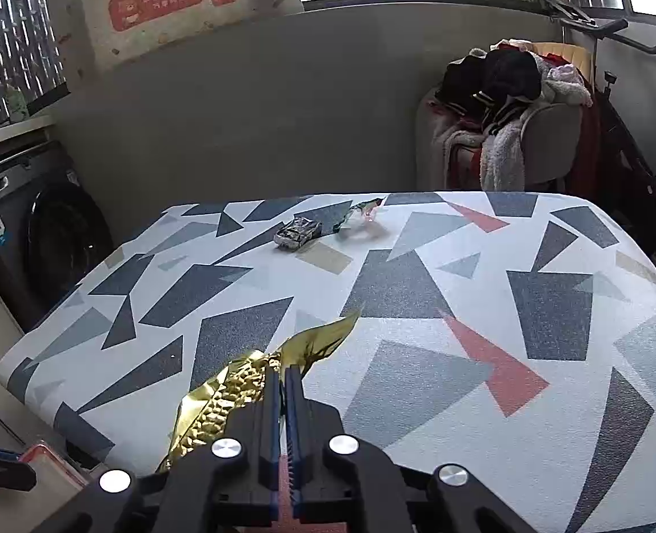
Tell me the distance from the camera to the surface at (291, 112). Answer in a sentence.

The distance from the camera to the surface at (291, 112) is 121.0 cm.

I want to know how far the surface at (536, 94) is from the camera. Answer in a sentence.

The estimated depth of the surface at (536, 94) from the camera is 76.7 cm.

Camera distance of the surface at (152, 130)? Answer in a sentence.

The surface at (152, 130) appears at a camera distance of 112.1 cm.

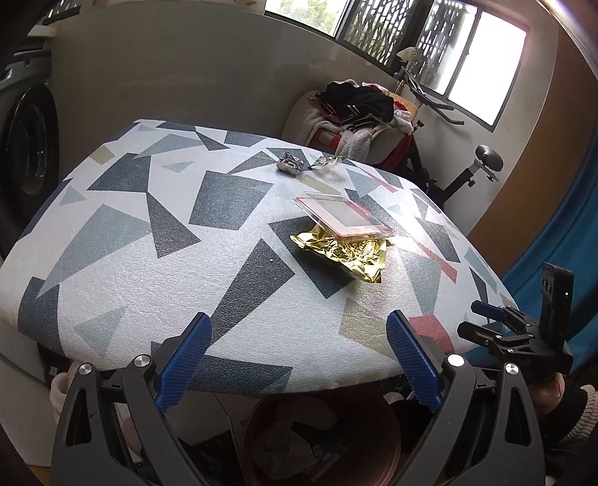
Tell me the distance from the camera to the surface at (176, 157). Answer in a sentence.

The distance from the camera to the surface at (176, 157) is 36.4 cm.

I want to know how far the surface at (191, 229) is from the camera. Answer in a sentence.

The estimated depth of the surface at (191, 229) from the camera is 25.3 cm.

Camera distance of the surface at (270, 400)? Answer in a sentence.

The surface at (270, 400) appears at a camera distance of 32.5 cm.

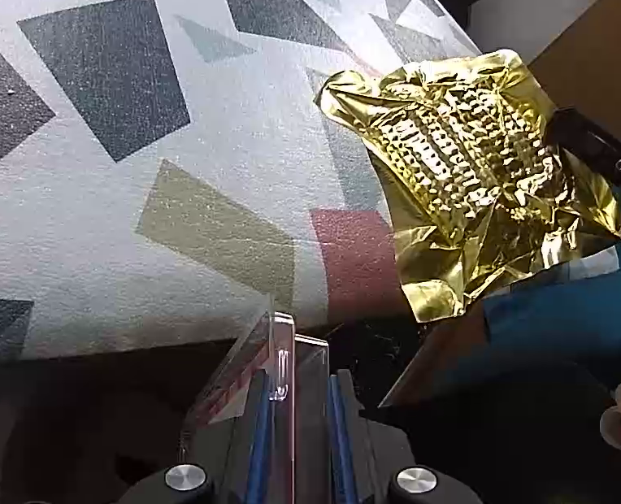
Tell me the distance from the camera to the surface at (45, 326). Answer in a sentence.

The distance from the camera to the surface at (45, 326) is 18.5 cm.

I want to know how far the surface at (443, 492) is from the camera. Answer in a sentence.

The estimated depth of the surface at (443, 492) from the camera is 7.4 cm.

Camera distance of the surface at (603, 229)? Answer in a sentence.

The surface at (603, 229) appears at a camera distance of 19.7 cm.

